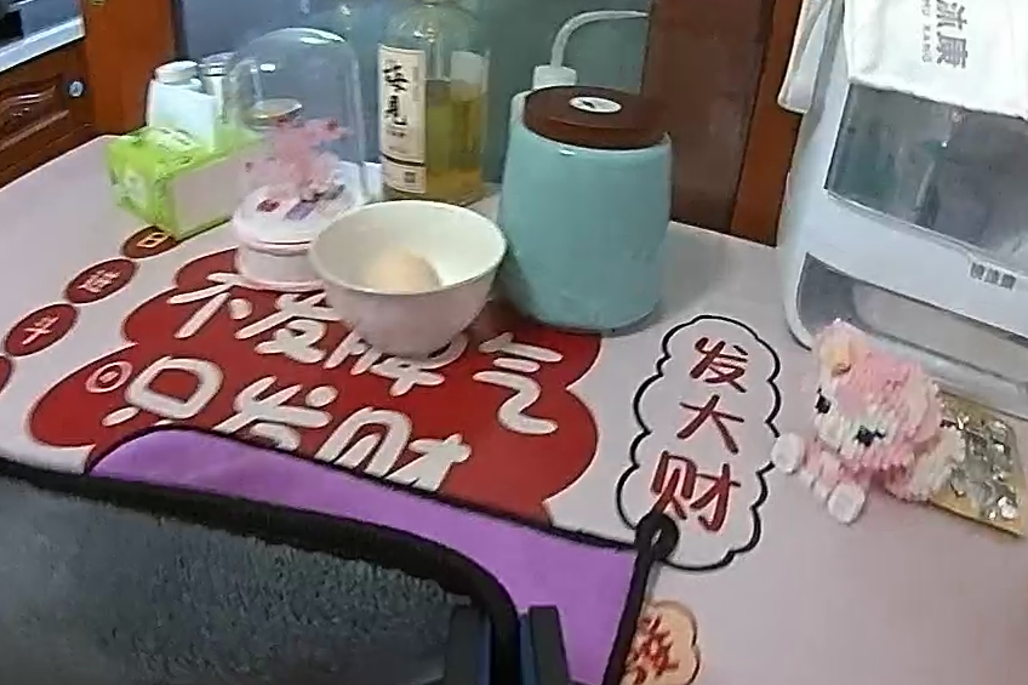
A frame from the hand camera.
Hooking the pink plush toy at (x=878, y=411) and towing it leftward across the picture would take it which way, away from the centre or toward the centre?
Toward the centre.
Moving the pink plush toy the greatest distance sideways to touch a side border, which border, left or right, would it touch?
Left.
